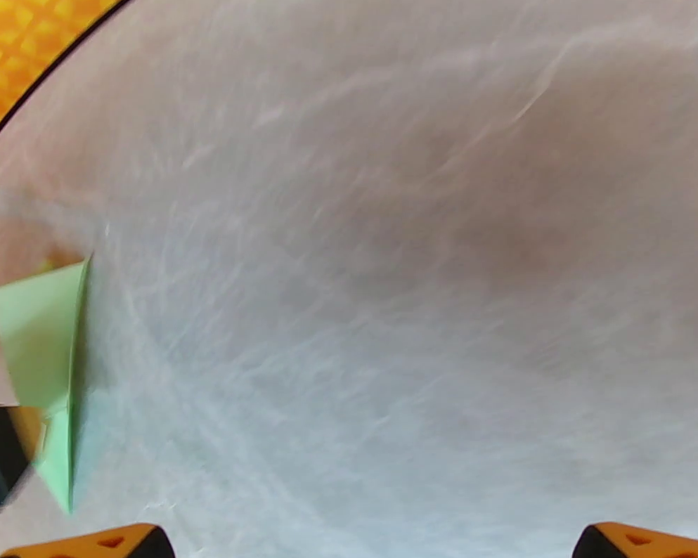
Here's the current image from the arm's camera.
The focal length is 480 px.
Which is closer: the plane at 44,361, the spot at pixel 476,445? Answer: That would be the spot at pixel 476,445.
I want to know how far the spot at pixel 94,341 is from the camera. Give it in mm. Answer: Approximately 296 millimeters.
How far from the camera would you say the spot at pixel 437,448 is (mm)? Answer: I'd say 188 millimeters.
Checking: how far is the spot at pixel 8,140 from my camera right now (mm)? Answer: Maybe 450 millimeters.
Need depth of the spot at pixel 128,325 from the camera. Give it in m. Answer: Maybe 0.281 meters.
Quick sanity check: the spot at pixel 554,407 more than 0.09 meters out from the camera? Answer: Yes.
